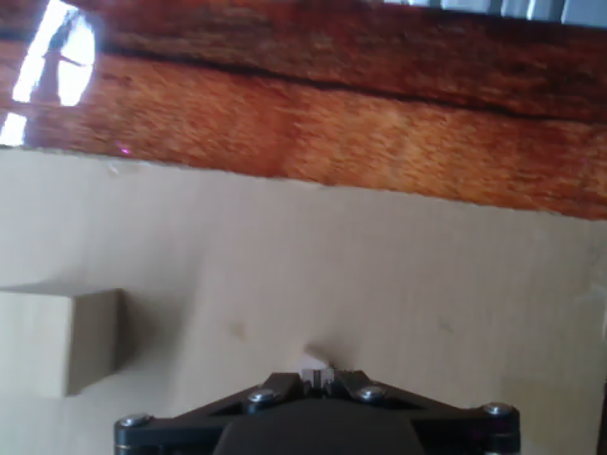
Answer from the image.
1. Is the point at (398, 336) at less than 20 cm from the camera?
No.
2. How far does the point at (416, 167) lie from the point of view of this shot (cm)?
38.4
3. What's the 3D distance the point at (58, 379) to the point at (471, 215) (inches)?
10.8
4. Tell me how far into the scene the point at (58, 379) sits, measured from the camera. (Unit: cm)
34.3
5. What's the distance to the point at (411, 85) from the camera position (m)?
0.386
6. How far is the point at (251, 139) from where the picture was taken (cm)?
40.1
